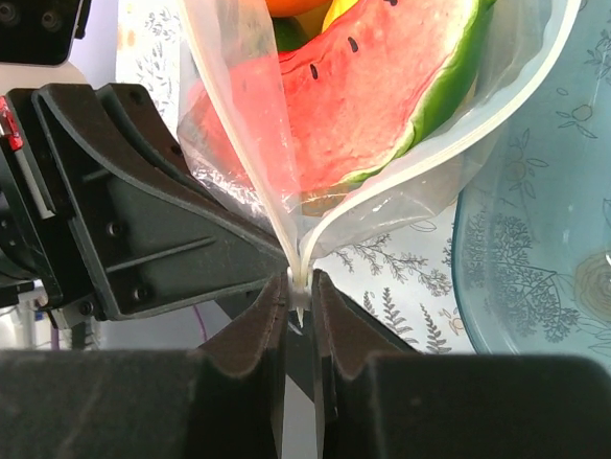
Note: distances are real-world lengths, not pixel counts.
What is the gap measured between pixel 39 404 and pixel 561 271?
0.244 metres

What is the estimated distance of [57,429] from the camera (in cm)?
3.1

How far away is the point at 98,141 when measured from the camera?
0.510ft

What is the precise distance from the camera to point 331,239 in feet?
0.496

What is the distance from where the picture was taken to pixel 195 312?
515 mm

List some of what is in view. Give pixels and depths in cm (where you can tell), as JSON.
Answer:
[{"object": "zipper", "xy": [445, 153]}, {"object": "watermelon slice", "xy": [373, 84], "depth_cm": 15.6}]

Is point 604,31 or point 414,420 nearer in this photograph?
point 414,420

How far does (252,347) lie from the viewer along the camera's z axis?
82 mm

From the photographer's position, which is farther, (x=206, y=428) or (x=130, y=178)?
(x=130, y=178)

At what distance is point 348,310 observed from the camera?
0.350 ft

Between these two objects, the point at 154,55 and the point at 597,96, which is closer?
the point at 597,96

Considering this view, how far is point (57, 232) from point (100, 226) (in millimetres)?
22

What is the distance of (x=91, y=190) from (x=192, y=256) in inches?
1.85

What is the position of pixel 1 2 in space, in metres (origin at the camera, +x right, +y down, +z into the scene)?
(-0.121, -0.090, 0.162)

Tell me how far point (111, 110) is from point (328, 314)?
138mm

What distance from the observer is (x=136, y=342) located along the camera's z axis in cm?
69.1

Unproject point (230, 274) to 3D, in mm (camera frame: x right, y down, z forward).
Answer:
(-30, 18, 166)

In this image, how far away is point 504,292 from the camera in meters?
0.241
